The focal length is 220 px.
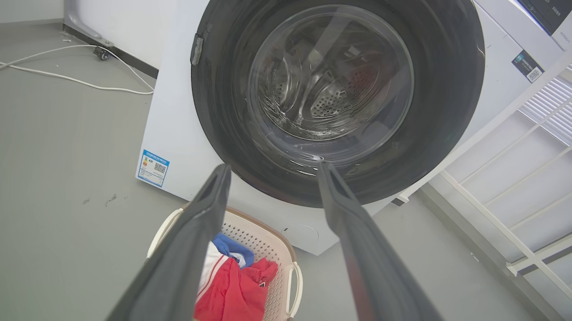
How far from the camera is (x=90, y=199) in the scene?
525 millimetres

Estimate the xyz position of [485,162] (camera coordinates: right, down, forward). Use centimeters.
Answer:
(141.4, 6.5, 148.6)

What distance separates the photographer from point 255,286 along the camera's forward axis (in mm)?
448

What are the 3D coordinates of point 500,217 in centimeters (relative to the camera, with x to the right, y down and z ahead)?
(148.5, 44.1, 143.0)

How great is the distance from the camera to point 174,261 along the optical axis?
0.202ft

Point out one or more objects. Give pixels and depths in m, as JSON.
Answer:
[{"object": "white rack", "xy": [514, 178], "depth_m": 1.381}]

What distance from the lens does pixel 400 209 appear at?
133.0 centimetres

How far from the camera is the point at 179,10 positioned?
0.353 metres

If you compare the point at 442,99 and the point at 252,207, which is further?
the point at 252,207

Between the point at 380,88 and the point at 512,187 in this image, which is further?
the point at 512,187

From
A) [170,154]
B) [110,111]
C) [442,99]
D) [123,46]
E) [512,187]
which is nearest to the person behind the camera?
[442,99]

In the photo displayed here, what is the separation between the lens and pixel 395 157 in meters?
0.434

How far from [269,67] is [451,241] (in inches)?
63.80

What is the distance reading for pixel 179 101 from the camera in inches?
17.80

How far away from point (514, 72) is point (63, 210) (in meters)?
0.962

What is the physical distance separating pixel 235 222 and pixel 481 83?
0.557m

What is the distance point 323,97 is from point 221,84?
20.9 cm

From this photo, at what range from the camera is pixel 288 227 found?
64.5cm
